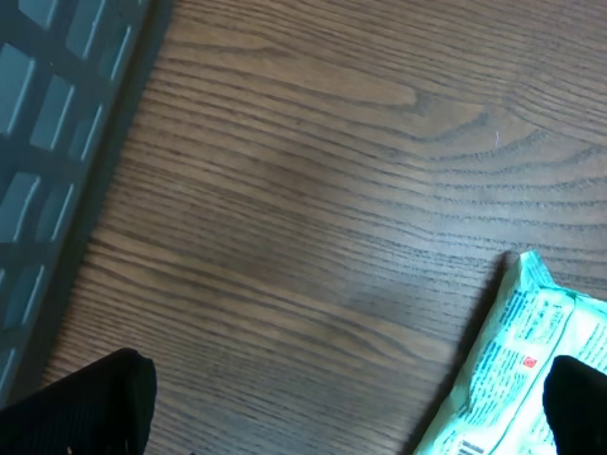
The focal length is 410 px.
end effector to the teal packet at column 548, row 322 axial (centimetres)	7.6
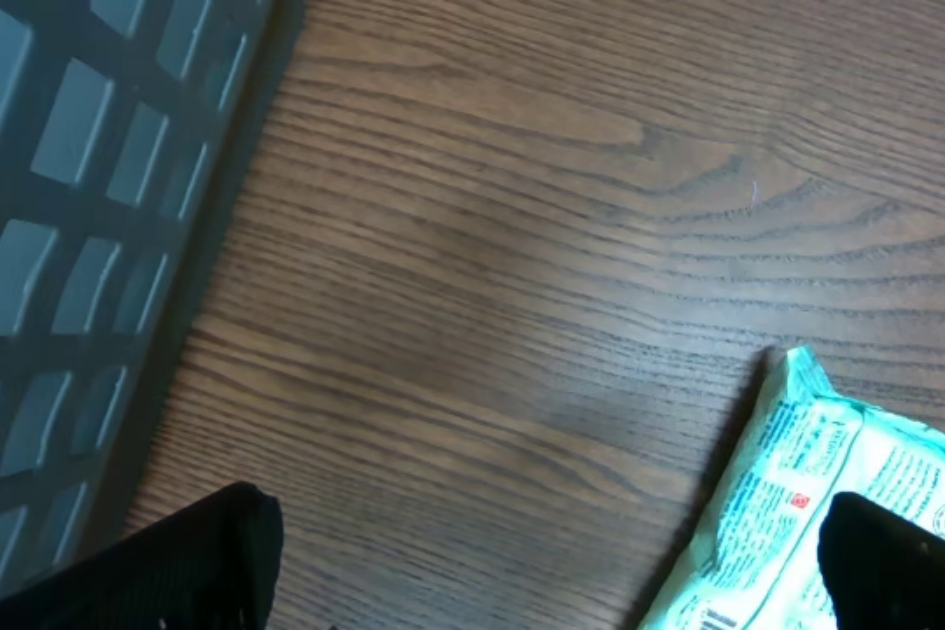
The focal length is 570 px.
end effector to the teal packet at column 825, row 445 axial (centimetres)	7.6
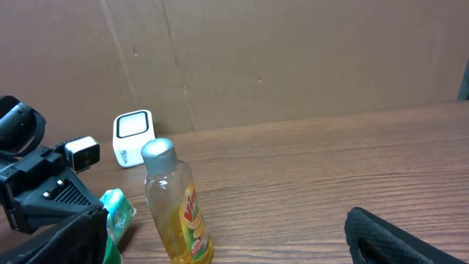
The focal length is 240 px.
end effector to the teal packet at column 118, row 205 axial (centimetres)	17.2
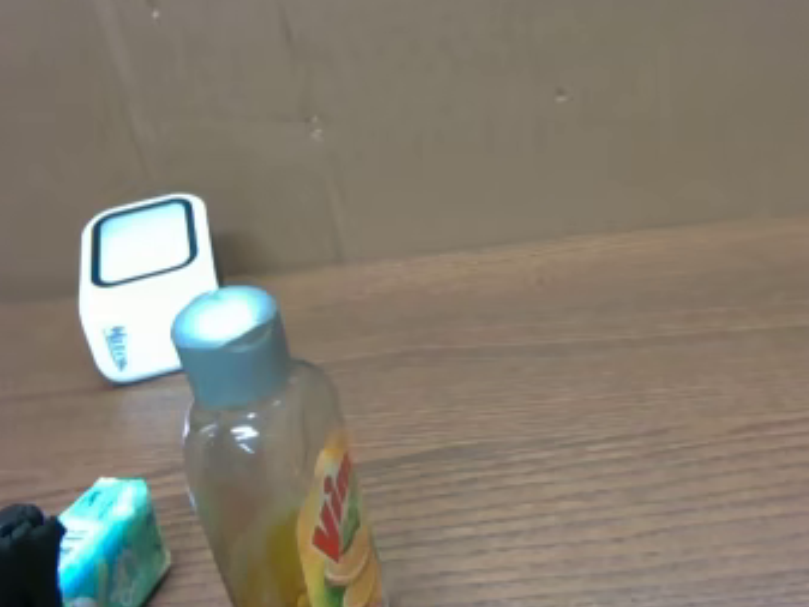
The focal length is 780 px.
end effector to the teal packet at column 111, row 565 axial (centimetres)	16.7
